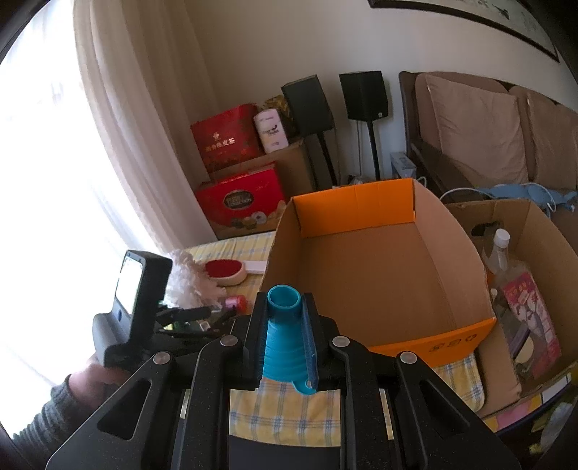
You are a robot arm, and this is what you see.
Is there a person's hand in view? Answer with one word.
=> Yes
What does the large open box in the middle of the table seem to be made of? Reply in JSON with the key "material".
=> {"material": "cardboard"}
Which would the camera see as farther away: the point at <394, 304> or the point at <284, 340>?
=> The more distant is the point at <394, 304>.
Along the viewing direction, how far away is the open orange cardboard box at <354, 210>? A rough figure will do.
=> About 40 cm.
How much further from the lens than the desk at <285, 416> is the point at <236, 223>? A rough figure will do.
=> I'd say 65 cm.
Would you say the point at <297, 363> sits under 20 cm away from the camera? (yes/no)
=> yes
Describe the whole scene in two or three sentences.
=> A black gripper holds a blue, ribbed object over a table with a checked cover, where a large open box stands. Red boxes are stacked at the back, and another open box with items inside is on the right. A person's hand is by a black device on the left, near pale curtains and a bright window.
